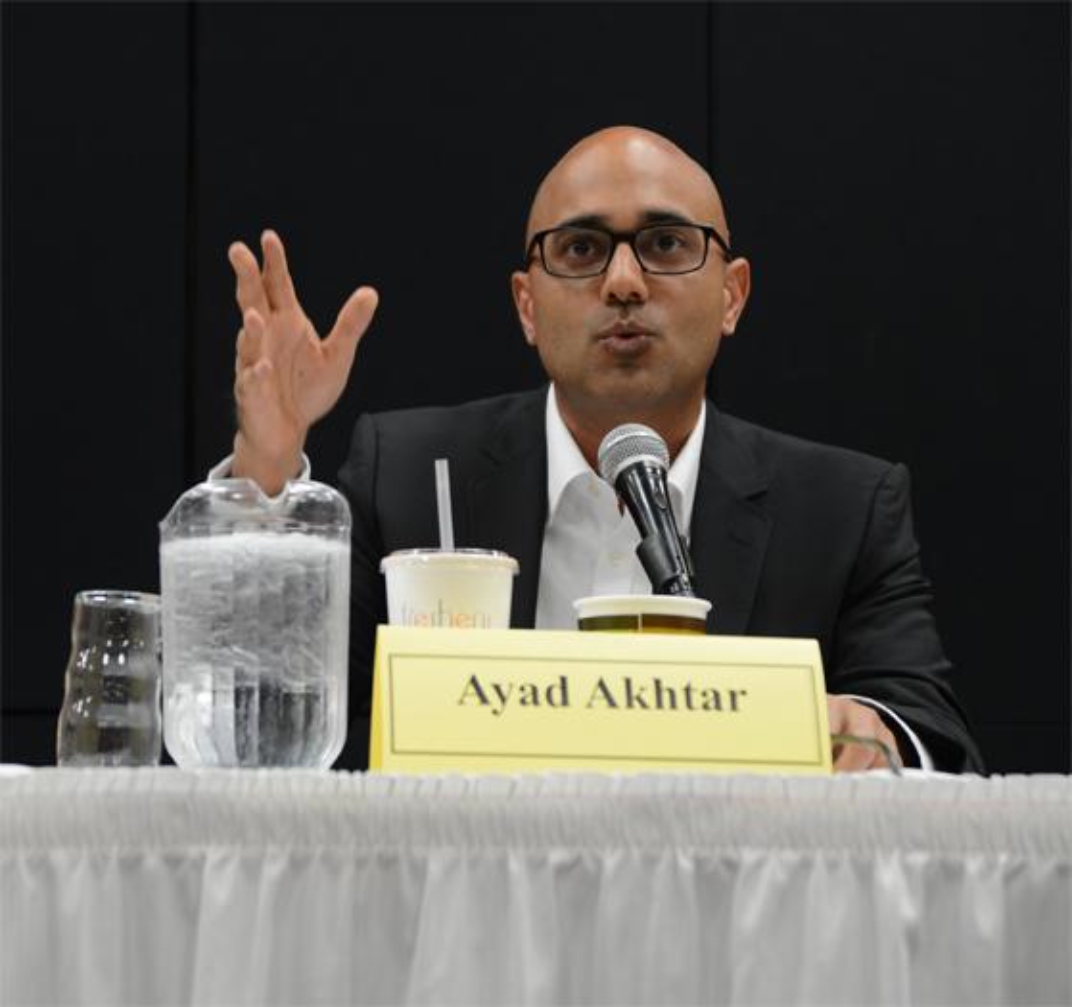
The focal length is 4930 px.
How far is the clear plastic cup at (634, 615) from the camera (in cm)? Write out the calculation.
Edges: (575, 612), (708, 615)
Actual size across the view ≈ 8.4 cm
Size in the image = sqrt((708 - 575)^2 + (615 - 612)^2) = 133 px
Distance = focal length * actual size / size in the image = 4930 * 8.4 / 133 = 311.4 cm
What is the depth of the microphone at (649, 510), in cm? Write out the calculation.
Edges: (625, 424), (661, 595)
Actual size across the view ≈ 11.8 cm
Size in the image = sqrt((661 - 625)^2 + (595 - 424)^2) = 175 px
Distance = focal length * actual size / size in the image = 4930 * 11.8 / 175 = 332.4 cm
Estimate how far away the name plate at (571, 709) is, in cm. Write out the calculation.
Edges: (373, 698), (826, 712)
Actual size across the view ≈ 27.4 cm
Size in the image = sqrt((826 - 373)^2 + (712 - 698)^2) = 453 px
Distance = focal length * actual size / size in the image = 4930 * 27.4 / 453 = 298.2 cm
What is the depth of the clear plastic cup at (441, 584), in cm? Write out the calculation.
Edges: (380, 566), (518, 571)
Actual size across the view ≈ 9.0 cm
Size in the image = sqrt((518 - 380)^2 + (571 - 566)^2) = 138 px
Distance = focal length * actual size / size in the image = 4930 * 9.0 / 138 = 321.5 cm
